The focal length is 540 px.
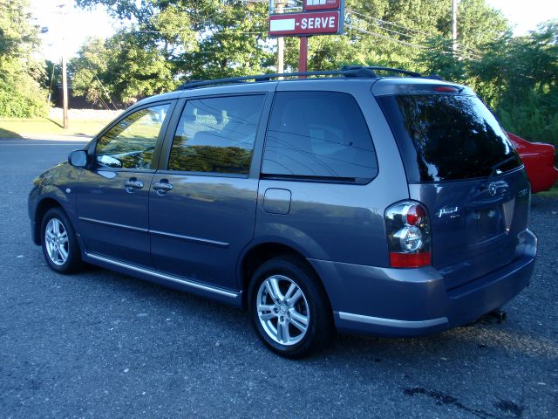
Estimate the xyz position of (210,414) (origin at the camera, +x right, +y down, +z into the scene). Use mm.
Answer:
(-386, 1153, 3057)

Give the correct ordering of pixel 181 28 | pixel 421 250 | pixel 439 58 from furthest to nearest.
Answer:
pixel 181 28 > pixel 439 58 > pixel 421 250

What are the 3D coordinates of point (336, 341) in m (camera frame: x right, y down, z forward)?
(0.43, 0.97, 3.98)

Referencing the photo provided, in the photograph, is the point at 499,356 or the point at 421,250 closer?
the point at 421,250

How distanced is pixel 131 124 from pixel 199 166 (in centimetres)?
114

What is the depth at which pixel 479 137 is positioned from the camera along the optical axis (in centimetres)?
364

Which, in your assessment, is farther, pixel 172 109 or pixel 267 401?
pixel 172 109

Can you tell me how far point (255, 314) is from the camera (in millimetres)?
3906

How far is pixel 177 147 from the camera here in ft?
14.5

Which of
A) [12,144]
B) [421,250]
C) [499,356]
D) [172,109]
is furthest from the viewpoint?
[12,144]

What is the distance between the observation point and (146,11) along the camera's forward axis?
117 feet

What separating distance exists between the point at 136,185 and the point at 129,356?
4.82ft

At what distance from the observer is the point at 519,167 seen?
3953 mm

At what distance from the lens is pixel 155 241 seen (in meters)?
4.46

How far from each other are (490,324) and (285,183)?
2.04m

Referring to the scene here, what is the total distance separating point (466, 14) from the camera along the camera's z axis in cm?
4541

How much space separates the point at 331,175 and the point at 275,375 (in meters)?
1.34

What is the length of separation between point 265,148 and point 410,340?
5.77ft

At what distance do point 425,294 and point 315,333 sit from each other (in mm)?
805

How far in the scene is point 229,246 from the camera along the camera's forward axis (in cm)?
390

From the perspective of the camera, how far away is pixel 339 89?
349 cm

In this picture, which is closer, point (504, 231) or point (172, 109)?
point (504, 231)

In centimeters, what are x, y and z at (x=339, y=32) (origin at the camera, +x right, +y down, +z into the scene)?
(148, -430, 1320)
